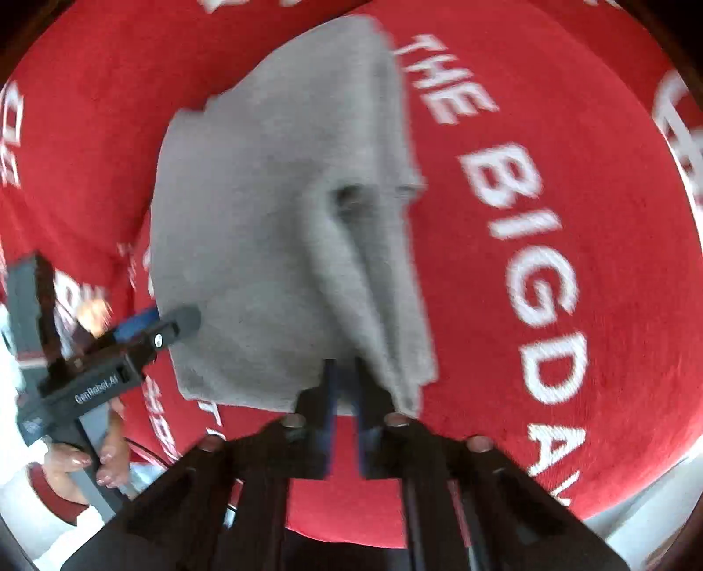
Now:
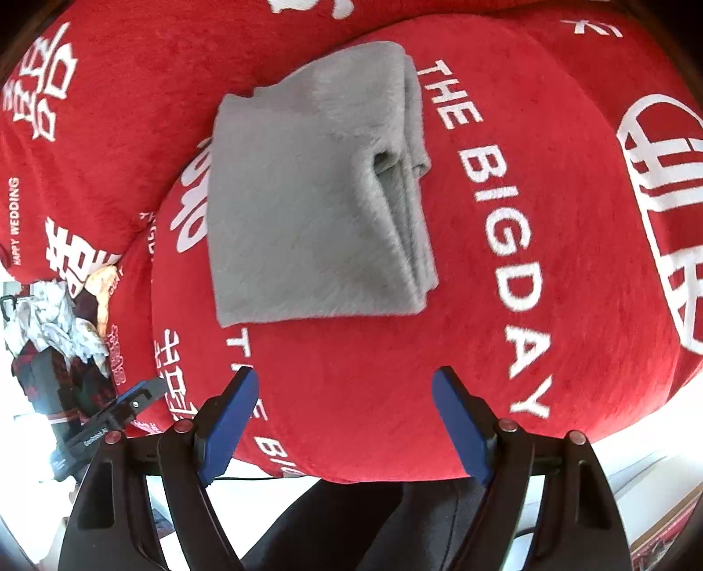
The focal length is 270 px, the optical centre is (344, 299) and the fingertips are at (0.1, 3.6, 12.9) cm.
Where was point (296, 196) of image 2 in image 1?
[240, 248]
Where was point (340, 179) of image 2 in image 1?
[289, 228]
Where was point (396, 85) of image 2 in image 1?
[359, 73]
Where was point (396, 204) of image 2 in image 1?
[369, 264]
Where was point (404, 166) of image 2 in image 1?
[377, 201]
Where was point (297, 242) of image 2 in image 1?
[246, 314]
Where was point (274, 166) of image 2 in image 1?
[213, 204]
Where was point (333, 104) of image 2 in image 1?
[277, 110]
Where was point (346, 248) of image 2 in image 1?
[305, 331]
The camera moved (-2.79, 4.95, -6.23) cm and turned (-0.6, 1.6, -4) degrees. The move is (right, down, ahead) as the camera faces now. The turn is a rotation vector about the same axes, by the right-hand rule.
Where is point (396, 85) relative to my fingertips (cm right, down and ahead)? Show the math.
Same point in image 1: (359, 73)
Lens distortion: too large to triangulate
Depth ≈ 16.5 cm
Right of the camera ≈ 4.3 cm
Down from the camera ≈ -17.4 cm
From the fingertips = (right, down, depth) − fingertips = (4.3, -17.4, 16.5) − (0.1, 3.6, 12.9) = (4.2, -21.0, 3.6) cm
Is that point where the fingertips would close? no
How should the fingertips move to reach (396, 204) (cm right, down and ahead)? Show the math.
Same point in image 1: (369, 264)
Lens distortion: too large to triangulate
Depth ≈ 17.5 cm
Right of the camera ≈ 3.6 cm
Down from the camera ≈ -6.5 cm
From the fingertips = (right, down, depth) − fingertips = (3.6, -6.5, 17.5) − (0.1, 3.6, 12.9) = (3.5, -10.1, 4.6) cm
Is that point where the fingertips would close? no
